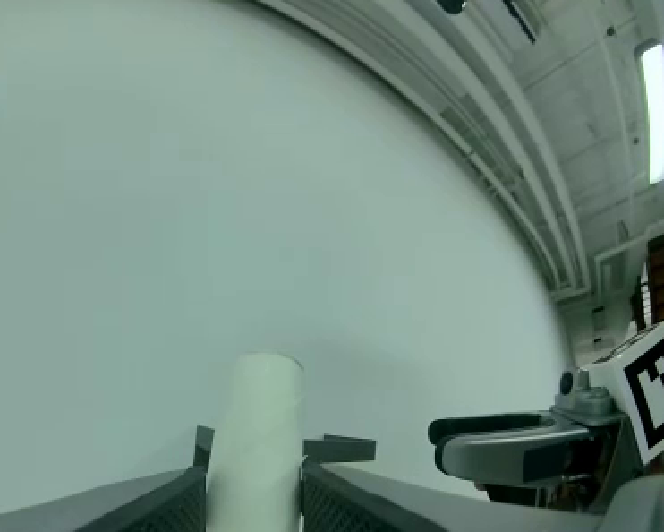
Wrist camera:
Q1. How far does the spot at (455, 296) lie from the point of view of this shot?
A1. 786 millimeters

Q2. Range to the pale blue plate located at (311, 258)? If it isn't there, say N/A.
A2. N/A

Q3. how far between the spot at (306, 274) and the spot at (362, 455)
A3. 262 millimeters

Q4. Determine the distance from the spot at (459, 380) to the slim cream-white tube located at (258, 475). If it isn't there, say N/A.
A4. 654 millimeters

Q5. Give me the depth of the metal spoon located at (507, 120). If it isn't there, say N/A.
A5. N/A

